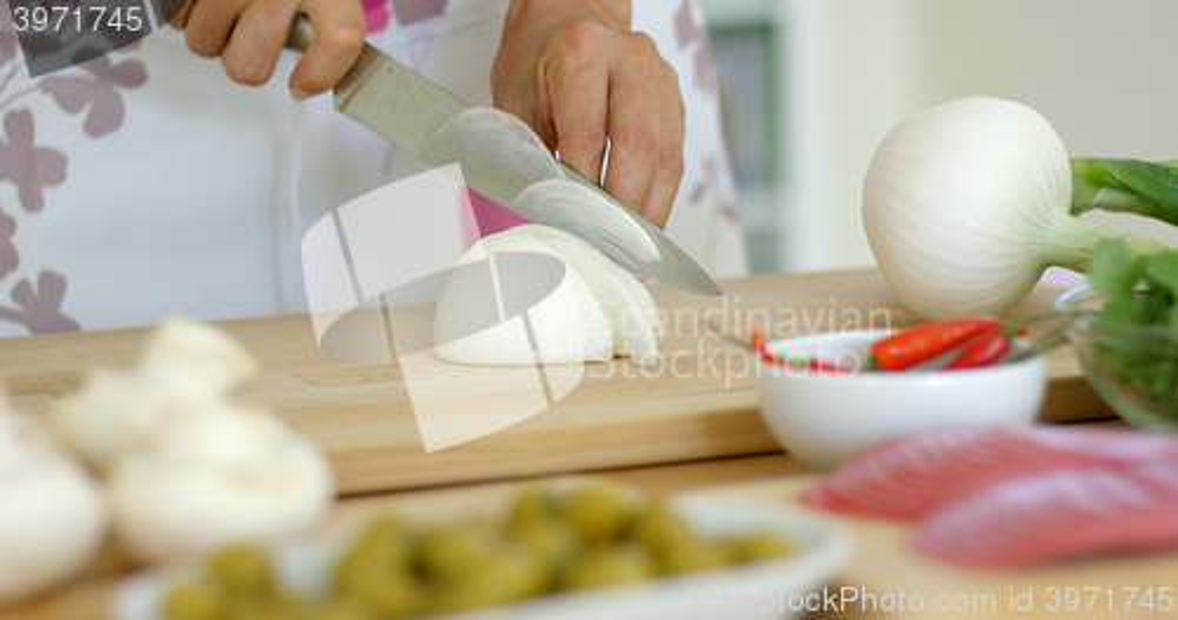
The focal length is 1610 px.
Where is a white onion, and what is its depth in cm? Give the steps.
Pixel: (974, 208)
Edges: (863, 210), (1160, 243)
Size in the image = sqrt((1160 - 863)^2 + (243 - 210)^2) = 299 px
Physical size ≈ 13.4 cm
Distance from the camera = focal length * physical size / size in the image = 1610 * 13.4 / 299 = 72.2 cm
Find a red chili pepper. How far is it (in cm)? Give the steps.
Pixel: (927, 340)
Edges: (872, 357), (997, 319)
Size in the image = sqrt((997 - 872)^2 + (357 - 319)^2) = 131 px
Physical size ≈ 4.7 cm
Distance from the camera = focal length * physical size / size in the image = 1610 * 4.7 / 131 = 57.8 cm
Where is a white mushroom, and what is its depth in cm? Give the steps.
Pixel: (217, 486)
Edges: (111, 505), (328, 465)
Size in the image = sqrt((328 - 111)^2 + (505 - 465)^2) = 221 px
Physical size ≈ 6.4 cm
Distance from the camera = focal length * physical size / size in the image = 1610 * 6.4 / 221 = 46.6 cm
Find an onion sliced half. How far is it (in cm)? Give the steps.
Pixel: (557, 317)
Edges: (441, 298), (658, 314)
Size in the image = sqrt((658 - 441)^2 + (314 - 298)^2) = 218 px
Physical size ≈ 9.6 cm
Distance from the camera = focal length * physical size / size in the image = 1610 * 9.6 / 218 = 70.9 cm
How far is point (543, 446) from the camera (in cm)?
58.6
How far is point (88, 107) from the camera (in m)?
0.999
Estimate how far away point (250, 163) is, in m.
1.035
